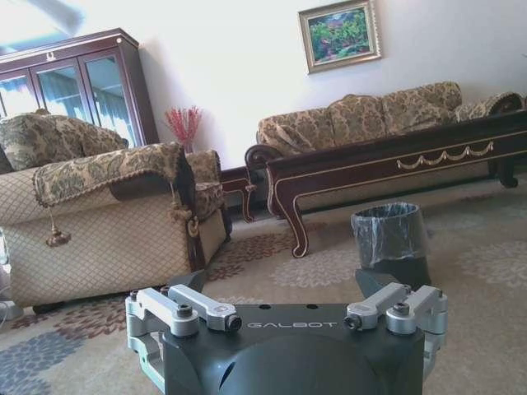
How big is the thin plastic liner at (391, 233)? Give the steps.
True span ≈ 21.7 cm
Edges: (356, 241), (424, 226)
Span in pixels = √((424 − 356)² + (241 − 226)²) = 70 px
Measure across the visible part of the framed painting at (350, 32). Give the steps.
True span ≈ 76.3 cm
Edges: (304, 41), (376, 27)
Span in pixels = √((376 − 304)² + (41 − 27)²) = 73 px
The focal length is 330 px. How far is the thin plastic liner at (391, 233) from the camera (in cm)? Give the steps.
Depth = focal length × true span ÷ span in pixels = 330 × 21.7 ÷ 70 = 102.3 cm
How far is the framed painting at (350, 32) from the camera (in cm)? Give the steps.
Depth = focal length × true span ÷ span in pixels = 330 × 76.3 ÷ 73 = 344.9 cm
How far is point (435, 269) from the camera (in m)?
1.172
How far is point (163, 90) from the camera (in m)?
3.600
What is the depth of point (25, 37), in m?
3.415
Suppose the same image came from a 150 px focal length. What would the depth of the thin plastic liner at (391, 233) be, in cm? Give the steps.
Depth = focal length × true span ÷ span in pixels = 150 × 21.7 ÷ 70 = 46.5 cm
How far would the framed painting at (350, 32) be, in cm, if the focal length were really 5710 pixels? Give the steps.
Depth = focal length × true span ÷ span in pixels = 5710 × 76.3 ÷ 73 = 5968.1 cm
